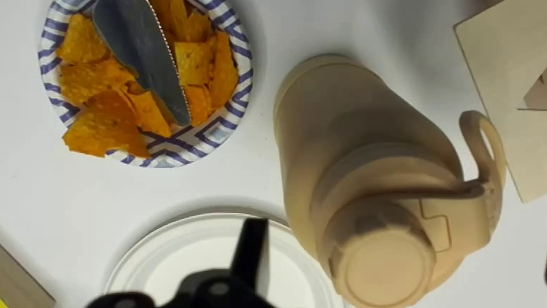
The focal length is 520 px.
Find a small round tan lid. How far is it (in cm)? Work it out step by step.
Location: (378, 249)
Edges: (329, 275), (426, 236)
Span in the image = sqrt((426 - 329)**2 + (275 - 236)**2) = 105 px
Real span ~ 3.9 cm
Distance = focal length * real span / span in the image = 520 * 3.9 / 105 = 19.3 cm
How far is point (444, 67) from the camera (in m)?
0.436
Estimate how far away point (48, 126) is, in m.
0.421
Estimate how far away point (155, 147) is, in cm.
41.1
